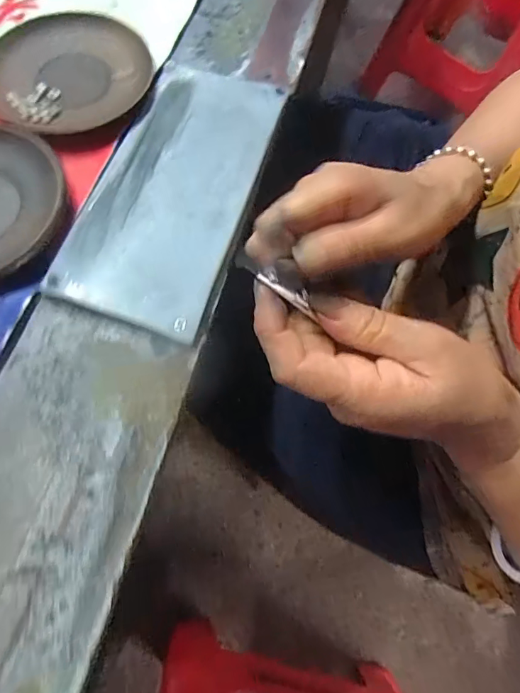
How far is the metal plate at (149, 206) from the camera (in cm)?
29.2
